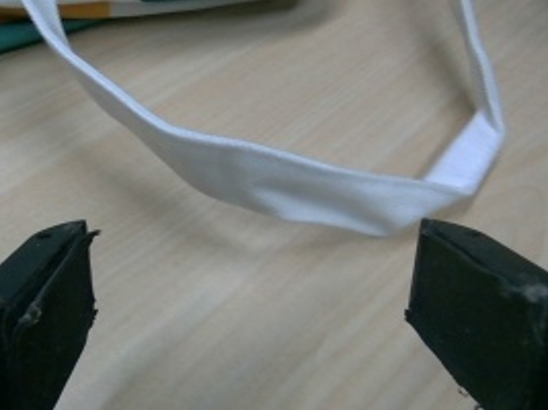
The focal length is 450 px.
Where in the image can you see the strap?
[315,187]

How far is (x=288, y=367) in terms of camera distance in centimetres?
12.9

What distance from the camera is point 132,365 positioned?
0.401ft

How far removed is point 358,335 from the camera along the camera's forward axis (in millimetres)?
139

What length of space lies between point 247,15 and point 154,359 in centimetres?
17.4

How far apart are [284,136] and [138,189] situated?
0.204ft

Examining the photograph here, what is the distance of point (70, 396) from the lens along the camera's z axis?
0.115 metres

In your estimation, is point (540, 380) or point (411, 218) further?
point (411, 218)

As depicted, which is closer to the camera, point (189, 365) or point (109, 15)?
point (189, 365)

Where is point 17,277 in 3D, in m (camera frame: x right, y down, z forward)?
(-0.041, 0.012, 0.066)

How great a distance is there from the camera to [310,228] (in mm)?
159

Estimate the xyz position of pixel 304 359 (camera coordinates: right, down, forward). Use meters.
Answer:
(0.009, 0.045, 0.132)

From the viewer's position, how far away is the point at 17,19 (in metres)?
0.186

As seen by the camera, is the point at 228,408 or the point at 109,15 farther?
the point at 109,15

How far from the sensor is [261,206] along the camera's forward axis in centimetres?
14.6

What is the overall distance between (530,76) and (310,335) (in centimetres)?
17.5

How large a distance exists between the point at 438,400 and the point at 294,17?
184mm

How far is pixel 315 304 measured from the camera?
5.60 inches
